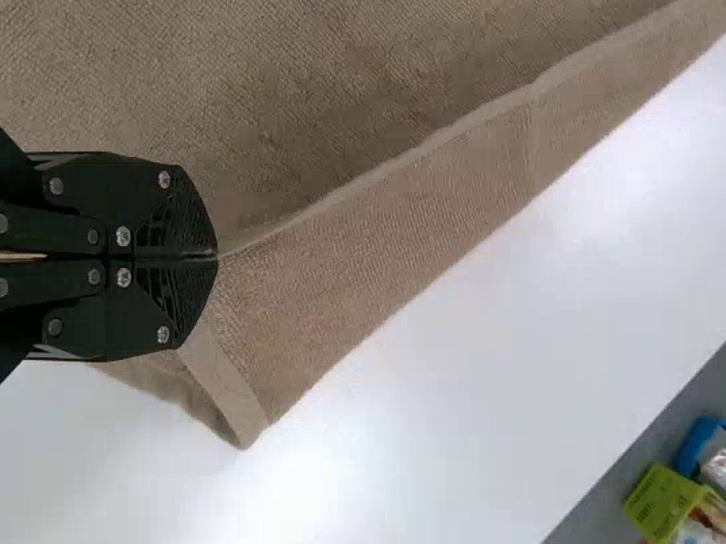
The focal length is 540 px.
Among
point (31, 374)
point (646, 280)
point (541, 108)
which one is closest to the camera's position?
point (31, 374)

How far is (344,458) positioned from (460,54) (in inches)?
9.50

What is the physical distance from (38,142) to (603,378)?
37.1 cm

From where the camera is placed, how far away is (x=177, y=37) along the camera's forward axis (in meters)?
0.247

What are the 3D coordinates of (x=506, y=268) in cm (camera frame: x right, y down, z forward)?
(8.8, -0.2, 32.3)

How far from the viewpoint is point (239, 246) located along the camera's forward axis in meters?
0.268

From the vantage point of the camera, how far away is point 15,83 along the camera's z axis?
0.780ft

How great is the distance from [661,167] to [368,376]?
239 millimetres

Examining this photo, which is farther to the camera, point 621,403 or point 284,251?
point 621,403

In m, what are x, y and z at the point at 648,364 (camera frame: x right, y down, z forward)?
(0.214, 0.070, 0.388)

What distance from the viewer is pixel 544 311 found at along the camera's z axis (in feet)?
1.122

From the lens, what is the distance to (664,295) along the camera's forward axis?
1.232 feet

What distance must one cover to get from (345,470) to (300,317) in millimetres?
103

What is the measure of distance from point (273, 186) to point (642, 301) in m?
0.271

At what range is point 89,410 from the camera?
0.266m

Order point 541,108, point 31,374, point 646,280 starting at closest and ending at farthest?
point 31,374
point 541,108
point 646,280

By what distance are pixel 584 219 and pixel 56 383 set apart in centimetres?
30.8

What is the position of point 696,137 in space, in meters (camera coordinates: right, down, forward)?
(0.229, -0.092, 0.347)

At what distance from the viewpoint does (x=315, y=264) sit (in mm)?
284

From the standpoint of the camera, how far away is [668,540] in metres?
1.518

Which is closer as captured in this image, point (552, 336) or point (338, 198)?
point (338, 198)

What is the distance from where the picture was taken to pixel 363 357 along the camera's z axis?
1.008 feet
